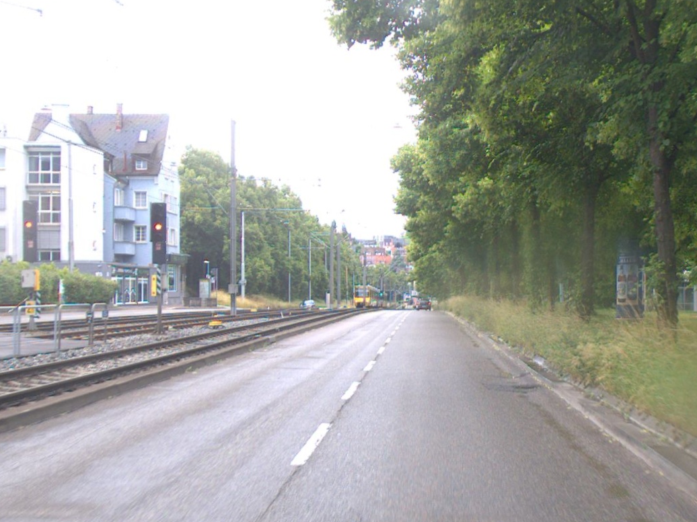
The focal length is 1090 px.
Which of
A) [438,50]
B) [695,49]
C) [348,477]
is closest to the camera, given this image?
[348,477]

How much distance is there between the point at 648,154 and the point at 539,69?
12.7 ft

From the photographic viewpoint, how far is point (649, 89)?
52.8ft

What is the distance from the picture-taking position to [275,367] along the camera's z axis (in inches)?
859

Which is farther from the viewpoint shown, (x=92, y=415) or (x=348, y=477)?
(x=92, y=415)

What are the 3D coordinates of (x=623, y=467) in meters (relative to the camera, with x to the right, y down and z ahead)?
(2.52, 1.80, 9.75)

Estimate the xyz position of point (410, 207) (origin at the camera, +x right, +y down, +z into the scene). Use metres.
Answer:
(3.21, -2.64, 56.55)

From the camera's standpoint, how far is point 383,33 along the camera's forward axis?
55.5ft

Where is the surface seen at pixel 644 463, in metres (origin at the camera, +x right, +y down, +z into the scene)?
(2.77, 1.80, 9.94)

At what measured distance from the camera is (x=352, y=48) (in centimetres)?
1736

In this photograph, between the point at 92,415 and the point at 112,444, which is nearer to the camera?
the point at 112,444

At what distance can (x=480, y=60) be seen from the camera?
18.9 m

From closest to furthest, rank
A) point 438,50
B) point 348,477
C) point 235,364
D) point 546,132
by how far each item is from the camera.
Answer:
point 348,477 → point 438,50 → point 235,364 → point 546,132

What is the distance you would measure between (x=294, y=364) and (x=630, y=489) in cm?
1474

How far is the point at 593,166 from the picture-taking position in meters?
25.2

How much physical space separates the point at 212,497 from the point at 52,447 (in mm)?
3164

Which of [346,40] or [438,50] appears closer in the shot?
[346,40]

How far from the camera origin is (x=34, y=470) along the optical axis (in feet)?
30.8

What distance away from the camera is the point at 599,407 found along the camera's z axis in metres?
13.8

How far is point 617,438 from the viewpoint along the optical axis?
38.5ft

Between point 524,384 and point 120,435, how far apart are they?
9.32 meters

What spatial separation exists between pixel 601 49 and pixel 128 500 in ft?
37.7

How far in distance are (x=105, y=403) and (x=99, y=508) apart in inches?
271
